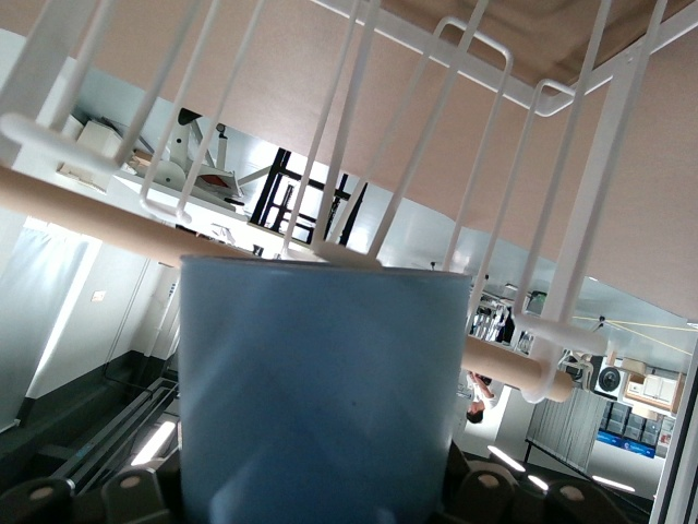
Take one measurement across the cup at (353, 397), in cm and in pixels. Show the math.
Actual size ≈ 6.7 cm
Edges: (180, 389), (455, 402)
Apparent size = √((455 - 180)² + (402 - 389)²) = 275 px
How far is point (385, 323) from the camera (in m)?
0.090
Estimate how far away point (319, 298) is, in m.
0.087
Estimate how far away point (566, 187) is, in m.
0.364
